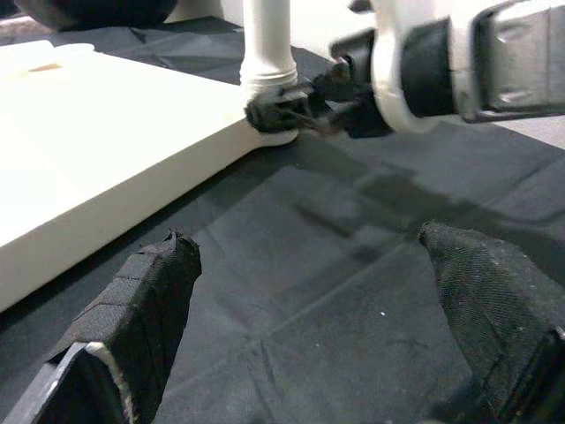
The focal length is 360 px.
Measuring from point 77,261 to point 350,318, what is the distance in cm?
16.1

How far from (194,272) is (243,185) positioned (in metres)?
0.176

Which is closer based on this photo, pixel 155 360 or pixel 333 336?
pixel 155 360

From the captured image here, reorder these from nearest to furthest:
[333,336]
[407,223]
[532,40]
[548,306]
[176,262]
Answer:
[548,306] → [176,262] → [532,40] → [333,336] → [407,223]

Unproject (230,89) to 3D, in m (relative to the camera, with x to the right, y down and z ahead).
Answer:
(-0.055, -0.117, 0.345)

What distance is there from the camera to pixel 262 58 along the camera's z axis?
291 mm

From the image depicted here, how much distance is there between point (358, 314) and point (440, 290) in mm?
88

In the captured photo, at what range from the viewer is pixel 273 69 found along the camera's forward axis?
0.294 metres

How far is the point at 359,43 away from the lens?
187 mm

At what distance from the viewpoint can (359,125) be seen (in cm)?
20.7

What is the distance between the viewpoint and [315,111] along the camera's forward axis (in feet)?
0.714

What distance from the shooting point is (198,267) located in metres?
0.100

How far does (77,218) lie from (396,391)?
0.187 m

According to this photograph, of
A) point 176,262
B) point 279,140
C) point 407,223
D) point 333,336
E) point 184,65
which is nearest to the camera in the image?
point 176,262

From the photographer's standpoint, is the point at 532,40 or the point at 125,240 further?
the point at 125,240

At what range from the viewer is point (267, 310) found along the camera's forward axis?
18.1 centimetres

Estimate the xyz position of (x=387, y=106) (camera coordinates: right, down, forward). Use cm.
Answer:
(5.0, -5.2, 17.9)

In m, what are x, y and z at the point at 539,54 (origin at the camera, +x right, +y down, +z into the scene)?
(0.097, -0.060, 0.138)

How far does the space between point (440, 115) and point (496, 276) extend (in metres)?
0.127

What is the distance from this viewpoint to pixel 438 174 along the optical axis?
0.900ft

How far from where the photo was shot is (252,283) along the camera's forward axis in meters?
0.194

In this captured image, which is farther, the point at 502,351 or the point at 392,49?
the point at 392,49

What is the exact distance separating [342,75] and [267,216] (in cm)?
9.9
